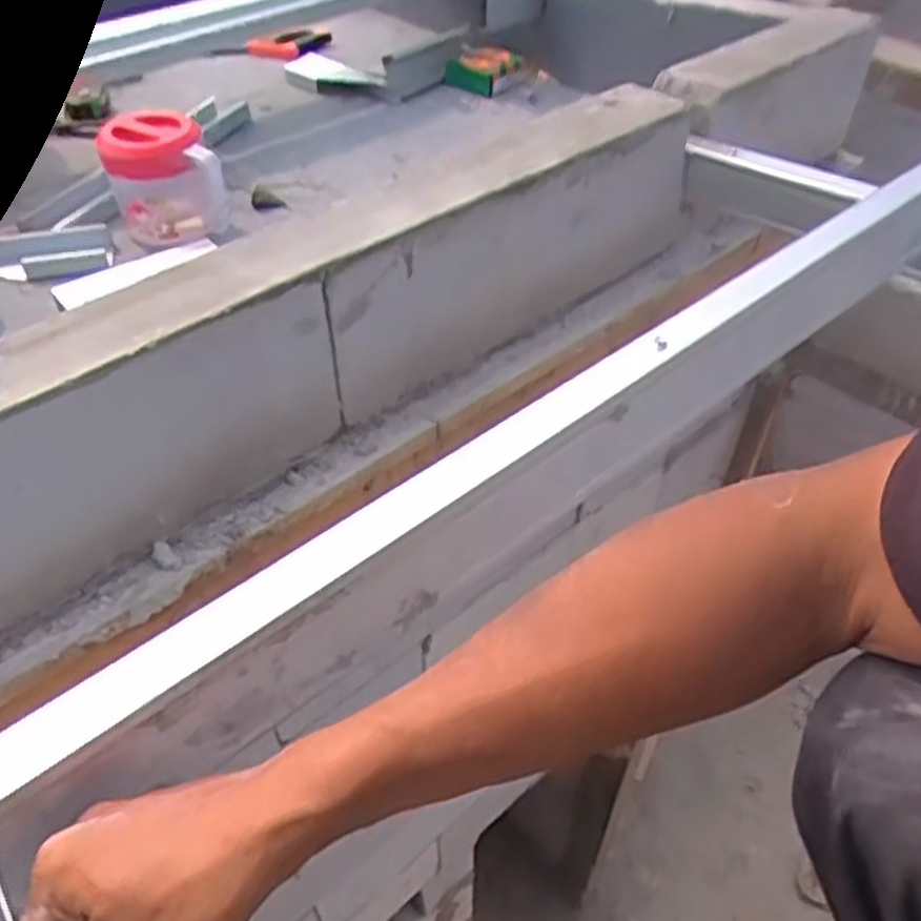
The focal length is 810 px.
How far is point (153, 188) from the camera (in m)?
1.133
